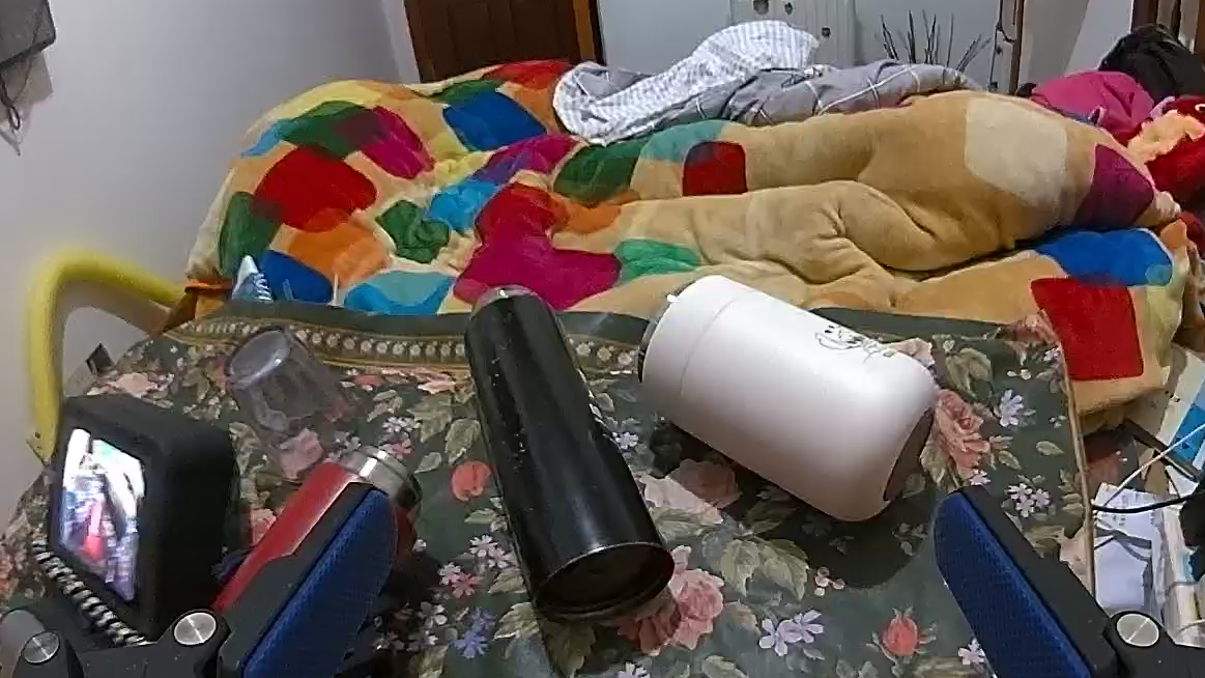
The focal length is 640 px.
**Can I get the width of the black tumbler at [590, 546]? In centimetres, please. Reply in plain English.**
From the image, the width of the black tumbler at [590, 546] is estimated at 5.4 cm.

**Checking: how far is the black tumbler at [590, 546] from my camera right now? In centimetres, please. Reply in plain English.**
The z-distance from the camera to the black tumbler at [590, 546] is 23.0 cm.

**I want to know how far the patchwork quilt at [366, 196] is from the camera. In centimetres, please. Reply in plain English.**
The patchwork quilt at [366, 196] lies at roughly 74.5 cm from the camera.

